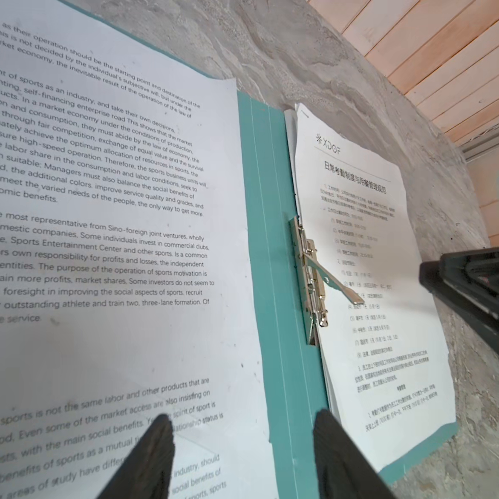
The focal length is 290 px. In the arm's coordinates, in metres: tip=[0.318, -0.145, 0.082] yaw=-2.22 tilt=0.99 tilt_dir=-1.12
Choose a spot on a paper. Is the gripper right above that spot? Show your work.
Paper: at (383, 338)
Going straight down, the gripper lands at: (164, 413)
Error right in the image ≈ 0.215 m
Error up in the image ≈ 0.050 m
Image right, in the arm's axes = (cos(yaw), sin(yaw)) = (cos(-2.22), sin(-2.22)) = (-0.605, -0.797)
Image up, in the arm's axes = (-sin(yaw), cos(yaw)) = (0.797, -0.605)
Move = error right · image right + error up · image up = 0.215 · (-0.605, -0.797) + 0.050 · (0.797, -0.605) = (-0.090, -0.202) m
Goal = tip + move = (0.318, -0.145) + (-0.090, -0.202) = (0.228, -0.347) m
Length of the move = √((-0.090)² + (-0.202)²) = 0.221 m
Lined up (within 0.02 m)? 0.221 ≥ 0.02, so no
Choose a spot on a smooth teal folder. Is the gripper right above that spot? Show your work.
Smooth teal folder: at (292, 363)
Going straight down, the gripper lands at: (164, 413)
Error right in the image ≈ 0.092 m
Error up in the image ≈ 0.025 m
Image right, in the arm's axes = (cos(yaw), sin(yaw)) = (cos(-2.22), sin(-2.22)) = (-0.605, -0.797)
Image up, in the arm's axes = (-sin(yaw), cos(yaw)) = (0.797, -0.605)
Move = error right · image right + error up · image up = 0.092 · (-0.605, -0.797) + 0.025 · (0.797, -0.605) = (-0.036, -0.088) m
Goal = tip + move = (0.318, -0.145) + (-0.036, -0.088) = (0.282, -0.233) m
Length of the move = √((-0.036)² + (-0.088)²) = 0.095 m
Lined up (within 0.02 m)? 0.095 ≥ 0.02, so no
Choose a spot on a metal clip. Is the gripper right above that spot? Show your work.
Metal clip: at (315, 275)
Going straight down, the gripper lands at: (164, 413)
Error right in the image ≈ 0.115 m
Error up in the image ≈ 0.088 m
Image right, in the arm's axes = (cos(yaw), sin(yaw)) = (cos(-2.22), sin(-2.22)) = (-0.605, -0.797)
Image up, in the arm's axes = (-sin(yaw), cos(yaw)) = (0.797, -0.605)
Move = error right · image right + error up · image up = 0.115 · (-0.605, -0.797) + 0.088 · (0.797, -0.605) = (0.001, -0.145) m
Goal = tip + move = (0.318, -0.145) + (0.001, -0.145) = (0.319, -0.290) m
Length of the move = √(0.001² + (-0.145)²) = 0.145 m
Lined up (within 0.02 m)? 0.145 ≥ 0.02, so no
